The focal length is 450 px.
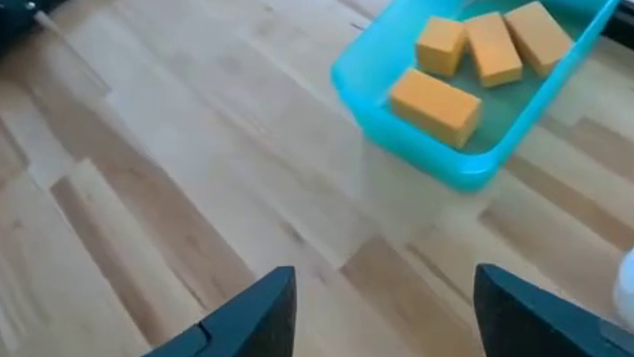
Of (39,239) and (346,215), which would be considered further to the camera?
(39,239)

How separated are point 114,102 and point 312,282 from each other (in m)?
0.28

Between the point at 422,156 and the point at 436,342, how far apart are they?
0.12 m

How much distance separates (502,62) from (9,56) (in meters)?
0.52

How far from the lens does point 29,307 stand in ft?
1.19

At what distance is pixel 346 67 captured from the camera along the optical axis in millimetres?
319

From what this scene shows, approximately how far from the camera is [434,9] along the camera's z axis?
0.37 metres

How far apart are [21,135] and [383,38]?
365mm

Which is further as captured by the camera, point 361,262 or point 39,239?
point 39,239

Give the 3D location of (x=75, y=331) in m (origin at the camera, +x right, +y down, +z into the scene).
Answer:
(-0.180, 0.115, 0.343)

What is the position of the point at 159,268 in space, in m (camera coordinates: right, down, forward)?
(-0.120, 0.069, 0.350)

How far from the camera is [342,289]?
0.31 metres

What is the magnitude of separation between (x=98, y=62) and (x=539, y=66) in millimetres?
422

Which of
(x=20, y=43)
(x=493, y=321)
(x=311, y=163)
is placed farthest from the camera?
(x=20, y=43)

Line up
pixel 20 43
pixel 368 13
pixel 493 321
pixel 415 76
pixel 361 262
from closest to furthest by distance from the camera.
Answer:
pixel 493 321, pixel 361 262, pixel 415 76, pixel 368 13, pixel 20 43

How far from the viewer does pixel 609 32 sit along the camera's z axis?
33.9cm

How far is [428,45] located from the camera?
34.7 cm

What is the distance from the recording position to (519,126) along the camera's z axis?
0.894 ft

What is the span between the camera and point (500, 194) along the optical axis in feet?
1.01

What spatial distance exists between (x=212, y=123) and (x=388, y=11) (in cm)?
17.6

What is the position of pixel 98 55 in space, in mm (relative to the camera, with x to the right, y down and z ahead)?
(-226, -127, 491)

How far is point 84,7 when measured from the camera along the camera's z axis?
1.763 feet

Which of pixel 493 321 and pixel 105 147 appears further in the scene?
pixel 105 147
